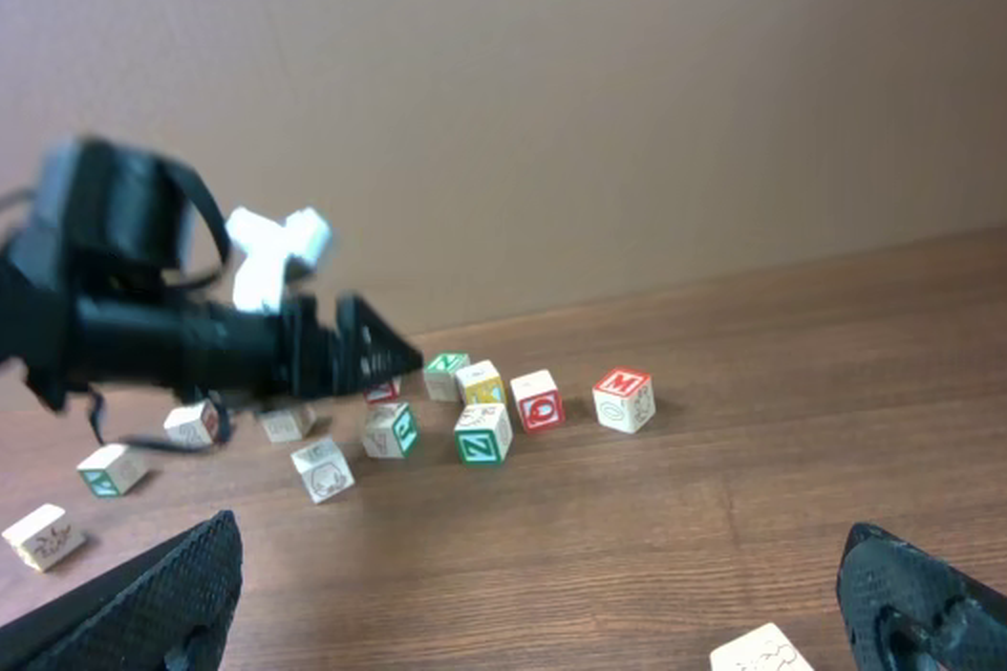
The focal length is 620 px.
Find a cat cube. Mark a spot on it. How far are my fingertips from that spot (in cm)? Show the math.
Where the fingertips would meet: at (538, 553), depth ≈ 9.5 cm
Cat cube: at (625, 402), depth ≈ 41.8 cm
Forward = object depth - fingertip depth = 41.8 - 9.5 = 32.3 cm
Right of the fingertips ≈ 5.8 cm
Down from the fingertips ≈ 1.7 cm
Distance = √(forward² + right² + down²) = √(32.3² + 5.8² + 1.7²) = 32.9 cm
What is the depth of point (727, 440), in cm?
40.0
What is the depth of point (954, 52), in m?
0.532
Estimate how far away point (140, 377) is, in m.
0.324
